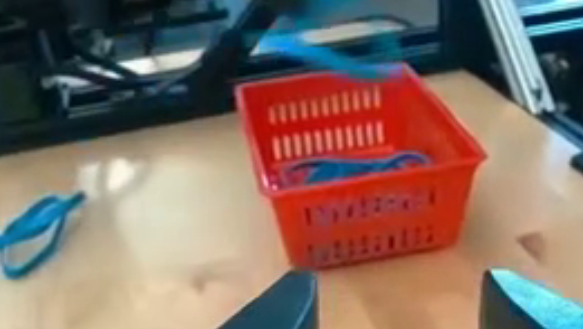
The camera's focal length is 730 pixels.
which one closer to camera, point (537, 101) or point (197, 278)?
point (197, 278)

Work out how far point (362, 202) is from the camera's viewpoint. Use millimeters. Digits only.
353

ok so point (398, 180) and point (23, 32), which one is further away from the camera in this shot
point (23, 32)

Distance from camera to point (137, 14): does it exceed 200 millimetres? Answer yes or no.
Yes

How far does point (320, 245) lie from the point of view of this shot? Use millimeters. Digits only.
364

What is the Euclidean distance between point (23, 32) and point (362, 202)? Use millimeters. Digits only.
316

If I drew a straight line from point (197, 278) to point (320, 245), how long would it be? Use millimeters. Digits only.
69

